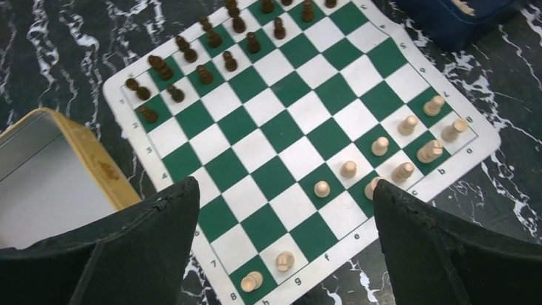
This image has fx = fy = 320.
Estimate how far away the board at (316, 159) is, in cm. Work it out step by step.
True size ≈ 33.2 cm
Edges: (212, 14), (374, 240)
Size in the image = √((374 − 212)² + (240 − 14)²) = 278 px
Distance = focal length × true size / size in the image = 320 × 33.2 / 278 = 38.2 cm
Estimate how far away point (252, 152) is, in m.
0.351
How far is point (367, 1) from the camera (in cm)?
39.2
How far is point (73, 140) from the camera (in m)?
0.316
